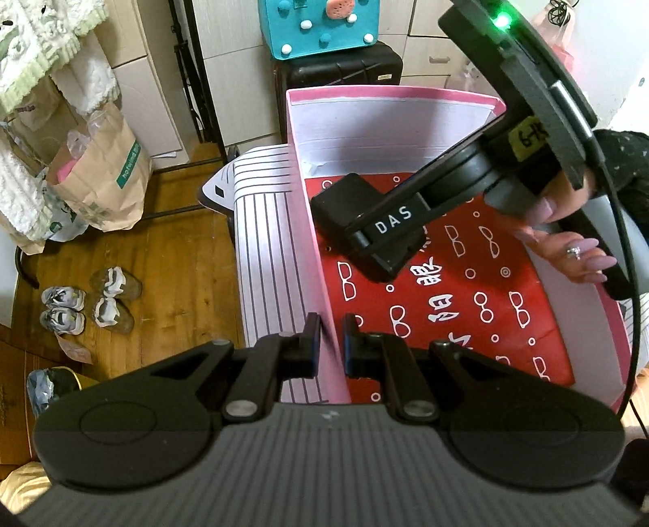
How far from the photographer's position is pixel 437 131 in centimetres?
26.9

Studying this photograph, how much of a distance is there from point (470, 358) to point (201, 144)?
142.0cm

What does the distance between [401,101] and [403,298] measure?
0.168 metres

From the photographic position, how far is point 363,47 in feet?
2.374

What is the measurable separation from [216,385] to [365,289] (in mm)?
178

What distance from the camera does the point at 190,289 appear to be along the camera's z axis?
0.939m

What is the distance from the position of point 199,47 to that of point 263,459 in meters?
0.944

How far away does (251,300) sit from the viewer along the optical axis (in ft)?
0.813

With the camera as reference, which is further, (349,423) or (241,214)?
(241,214)

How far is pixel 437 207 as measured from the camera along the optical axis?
0.417ft

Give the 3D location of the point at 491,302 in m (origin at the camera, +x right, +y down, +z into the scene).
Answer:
(0.140, 0.044, 0.231)

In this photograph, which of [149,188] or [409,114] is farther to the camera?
[149,188]

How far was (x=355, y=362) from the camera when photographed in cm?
9.3

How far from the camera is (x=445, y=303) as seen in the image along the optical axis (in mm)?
232

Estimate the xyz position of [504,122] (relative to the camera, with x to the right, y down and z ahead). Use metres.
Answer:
(0.074, -0.054, 0.102)

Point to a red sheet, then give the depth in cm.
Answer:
(467, 300), 23.3 cm

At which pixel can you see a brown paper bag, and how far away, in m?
[102, 178], 0.673 m

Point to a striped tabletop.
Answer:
[268, 243]

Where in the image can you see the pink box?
(308,227)

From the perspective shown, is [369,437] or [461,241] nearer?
[369,437]

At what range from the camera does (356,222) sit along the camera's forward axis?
15.7 cm
